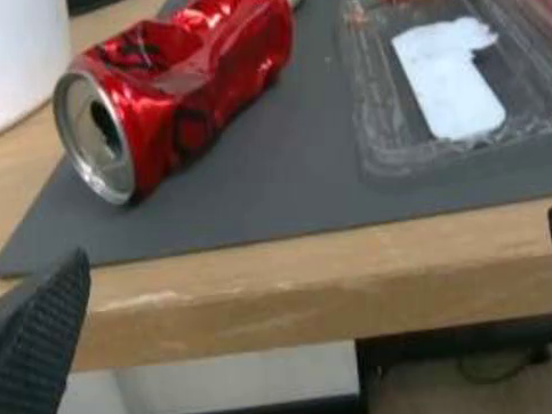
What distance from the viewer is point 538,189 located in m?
0.225

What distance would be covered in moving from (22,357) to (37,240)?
0.650ft

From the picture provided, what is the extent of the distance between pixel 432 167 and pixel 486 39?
0.369ft

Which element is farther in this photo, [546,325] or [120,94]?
[546,325]

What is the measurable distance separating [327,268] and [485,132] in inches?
3.48

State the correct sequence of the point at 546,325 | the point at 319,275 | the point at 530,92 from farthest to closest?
the point at 546,325, the point at 530,92, the point at 319,275

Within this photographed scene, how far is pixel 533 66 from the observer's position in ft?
0.907

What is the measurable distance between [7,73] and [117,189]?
161 millimetres

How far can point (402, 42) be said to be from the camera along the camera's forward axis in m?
0.347

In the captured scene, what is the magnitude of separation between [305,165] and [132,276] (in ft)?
0.304

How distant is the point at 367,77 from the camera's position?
324 millimetres

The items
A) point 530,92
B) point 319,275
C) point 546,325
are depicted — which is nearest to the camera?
point 319,275

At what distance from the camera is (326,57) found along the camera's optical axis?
0.367m

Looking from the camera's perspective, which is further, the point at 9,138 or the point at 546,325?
the point at 546,325

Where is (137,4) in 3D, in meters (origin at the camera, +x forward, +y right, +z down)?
(0.607, -0.152, -0.168)

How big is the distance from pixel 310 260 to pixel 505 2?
0.198 m

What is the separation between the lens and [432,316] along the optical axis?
0.707 ft

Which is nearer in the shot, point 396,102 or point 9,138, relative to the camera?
point 396,102

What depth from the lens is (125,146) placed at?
0.253 meters

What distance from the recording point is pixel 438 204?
23.2 cm

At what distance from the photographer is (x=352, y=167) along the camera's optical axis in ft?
0.869

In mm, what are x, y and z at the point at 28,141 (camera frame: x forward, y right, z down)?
(377, -169, -34)

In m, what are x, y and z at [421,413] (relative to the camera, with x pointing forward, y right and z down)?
(1.126, 0.293, 0.312)
